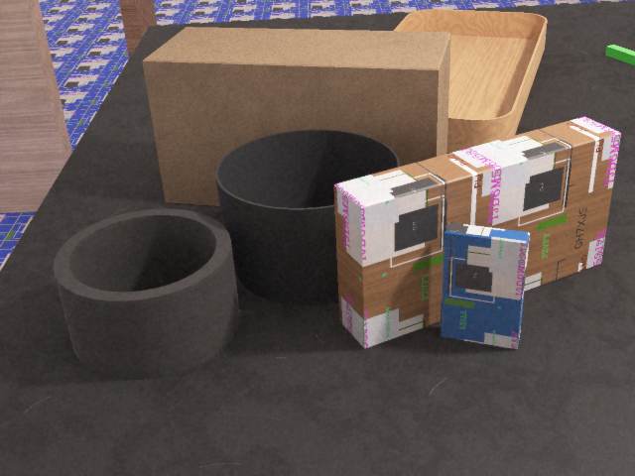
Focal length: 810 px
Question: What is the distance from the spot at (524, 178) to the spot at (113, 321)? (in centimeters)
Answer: 21.7 cm

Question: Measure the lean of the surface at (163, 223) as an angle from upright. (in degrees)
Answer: 0 deg

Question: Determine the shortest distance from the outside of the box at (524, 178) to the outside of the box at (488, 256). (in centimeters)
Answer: 0.4 cm

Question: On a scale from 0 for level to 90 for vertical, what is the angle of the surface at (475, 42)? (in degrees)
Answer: 0 deg

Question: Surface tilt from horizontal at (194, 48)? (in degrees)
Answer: 0 deg

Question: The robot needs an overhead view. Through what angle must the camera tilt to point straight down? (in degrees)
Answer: 60 deg

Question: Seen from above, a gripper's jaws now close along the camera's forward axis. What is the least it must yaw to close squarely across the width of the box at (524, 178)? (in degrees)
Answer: 27 deg

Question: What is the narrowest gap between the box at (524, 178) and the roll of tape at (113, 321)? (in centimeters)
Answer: 5.5 cm

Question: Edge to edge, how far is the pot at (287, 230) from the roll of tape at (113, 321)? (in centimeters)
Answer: 0.7 cm

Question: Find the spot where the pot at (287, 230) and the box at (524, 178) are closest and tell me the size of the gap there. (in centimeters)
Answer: 1.1 cm

